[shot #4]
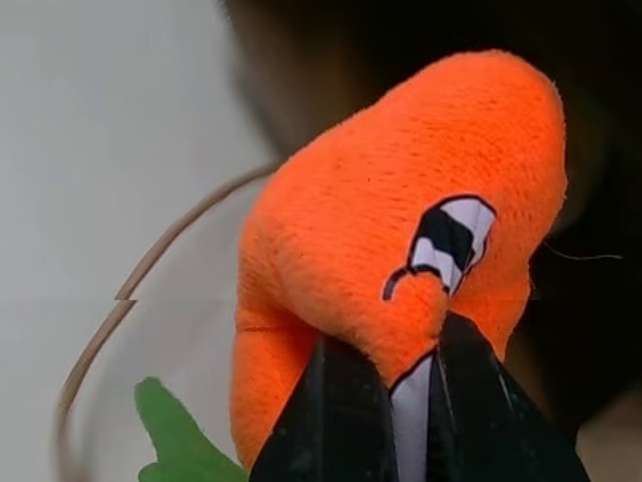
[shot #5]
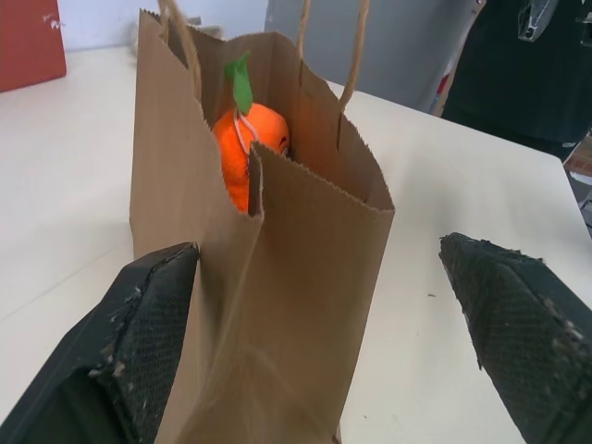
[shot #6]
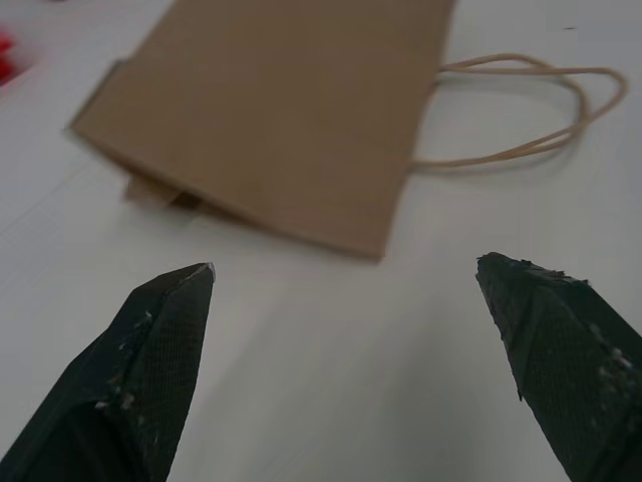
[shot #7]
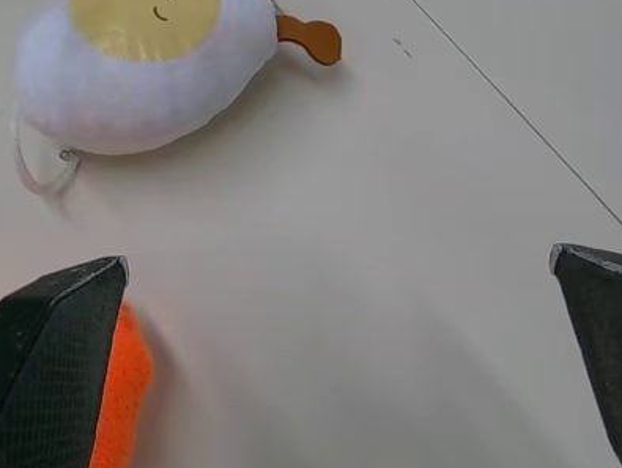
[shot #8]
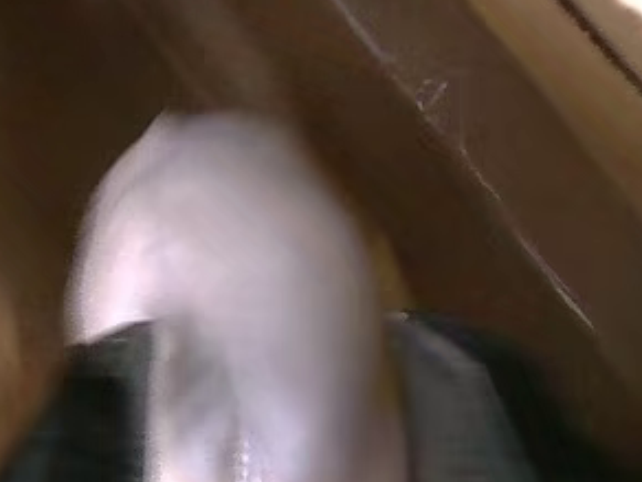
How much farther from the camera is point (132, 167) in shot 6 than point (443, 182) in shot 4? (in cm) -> 9.2 centimeters
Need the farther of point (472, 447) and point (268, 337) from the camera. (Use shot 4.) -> point (268, 337)
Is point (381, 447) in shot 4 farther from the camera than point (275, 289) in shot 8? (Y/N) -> N
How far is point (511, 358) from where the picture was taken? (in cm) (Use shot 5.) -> 7.3 centimeters
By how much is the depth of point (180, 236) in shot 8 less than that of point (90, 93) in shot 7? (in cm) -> 7.1 centimeters
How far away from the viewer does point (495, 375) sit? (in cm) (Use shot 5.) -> 7.9 centimeters
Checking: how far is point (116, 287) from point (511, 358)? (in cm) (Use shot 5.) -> 7.9 centimeters
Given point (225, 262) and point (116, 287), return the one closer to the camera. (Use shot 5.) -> point (116, 287)
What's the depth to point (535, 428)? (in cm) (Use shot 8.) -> 7.6 centimeters
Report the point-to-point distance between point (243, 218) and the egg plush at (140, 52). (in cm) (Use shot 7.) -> 6.6 centimeters
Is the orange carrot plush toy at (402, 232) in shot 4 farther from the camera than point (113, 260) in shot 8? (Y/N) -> N
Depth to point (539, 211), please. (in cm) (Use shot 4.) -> 10.2 centimeters
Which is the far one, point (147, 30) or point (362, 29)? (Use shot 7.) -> point (362, 29)
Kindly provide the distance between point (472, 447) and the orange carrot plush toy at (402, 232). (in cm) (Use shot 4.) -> 3.0 centimeters
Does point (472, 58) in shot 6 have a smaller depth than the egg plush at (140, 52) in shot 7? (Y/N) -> N
